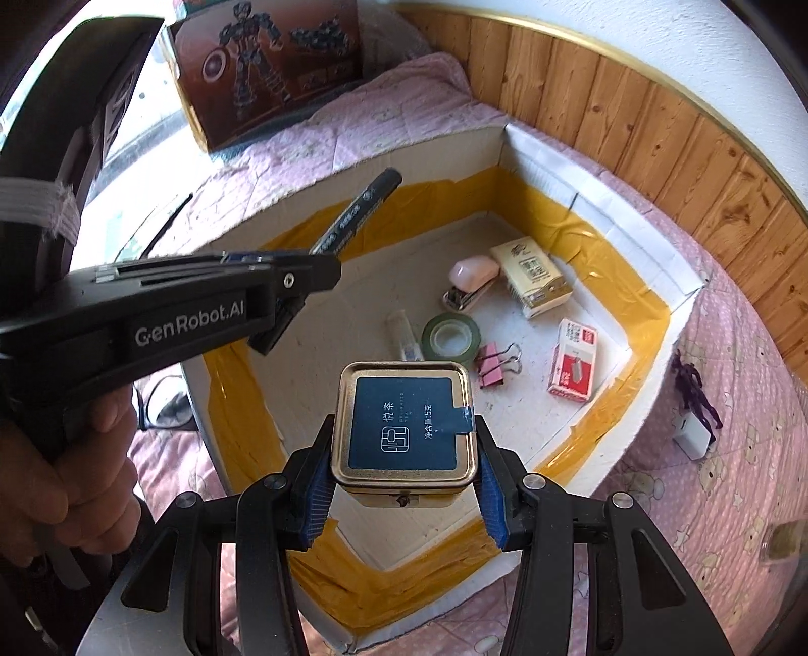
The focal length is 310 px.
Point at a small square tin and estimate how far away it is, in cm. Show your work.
Pixel: (405, 436)
Edges: (334, 433), (475, 433)
Size in pixels = 475 - 334 = 141 px
Real size: about 4.7 cm
Depth = focal length * real size / size in pixels = 310 * 4.7 / 141 = 10.3 cm
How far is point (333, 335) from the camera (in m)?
0.265
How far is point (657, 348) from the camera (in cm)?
16.9
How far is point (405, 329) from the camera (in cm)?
26.2
